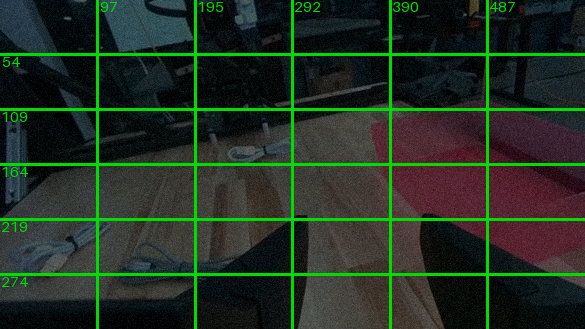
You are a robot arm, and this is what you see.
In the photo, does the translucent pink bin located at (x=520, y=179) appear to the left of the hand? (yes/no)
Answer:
No.
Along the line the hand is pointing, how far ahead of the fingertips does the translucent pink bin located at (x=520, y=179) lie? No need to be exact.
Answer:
30 cm along the approach axis.
